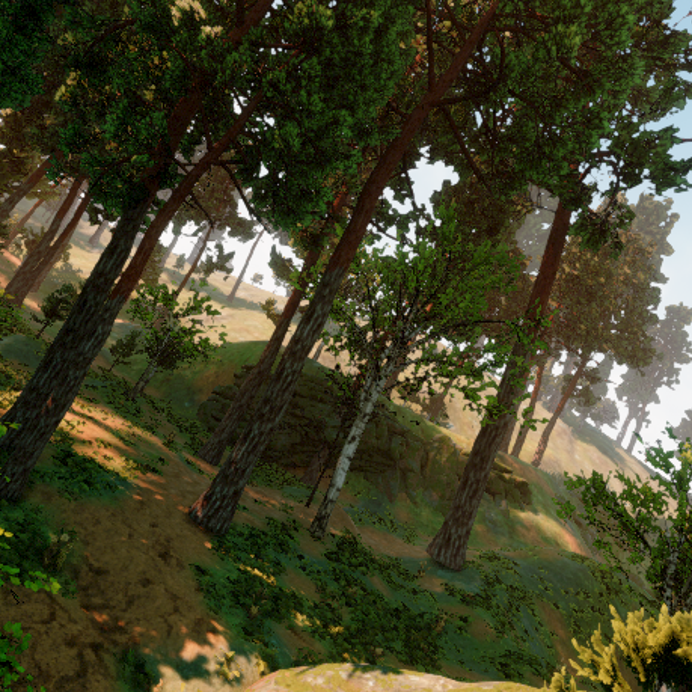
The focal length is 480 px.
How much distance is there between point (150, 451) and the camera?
70.8 feet

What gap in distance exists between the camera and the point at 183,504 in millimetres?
18293

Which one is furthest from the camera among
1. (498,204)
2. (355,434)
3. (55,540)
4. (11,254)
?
(11,254)

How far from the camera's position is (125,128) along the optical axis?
1491 centimetres

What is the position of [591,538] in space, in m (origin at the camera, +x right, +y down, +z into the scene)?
(24.36, 18.81, 50.84)

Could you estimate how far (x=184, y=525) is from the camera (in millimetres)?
16964

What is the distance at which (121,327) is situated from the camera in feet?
153

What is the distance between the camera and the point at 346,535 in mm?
25384

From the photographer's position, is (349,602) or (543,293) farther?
(543,293)

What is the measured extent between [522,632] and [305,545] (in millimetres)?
13040

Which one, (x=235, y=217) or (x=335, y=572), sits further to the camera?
(x=235, y=217)

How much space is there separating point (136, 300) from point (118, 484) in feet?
45.8

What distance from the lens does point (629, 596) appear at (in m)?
32.1

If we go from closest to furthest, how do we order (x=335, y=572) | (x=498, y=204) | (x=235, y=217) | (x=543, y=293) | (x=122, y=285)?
(x=122, y=285), (x=335, y=572), (x=543, y=293), (x=498, y=204), (x=235, y=217)

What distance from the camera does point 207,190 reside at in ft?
172

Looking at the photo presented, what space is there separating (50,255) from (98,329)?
29263 millimetres

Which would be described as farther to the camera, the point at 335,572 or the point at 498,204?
the point at 498,204

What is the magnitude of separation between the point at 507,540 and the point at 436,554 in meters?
13.2

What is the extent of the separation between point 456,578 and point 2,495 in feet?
73.2

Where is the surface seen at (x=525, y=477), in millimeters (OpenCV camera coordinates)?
(16750, 11979, 47169)

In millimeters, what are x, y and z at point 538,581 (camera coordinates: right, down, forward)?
(11565, 13908, 31016)

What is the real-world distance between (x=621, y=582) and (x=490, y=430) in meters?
14.0

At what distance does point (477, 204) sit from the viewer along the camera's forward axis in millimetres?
36682
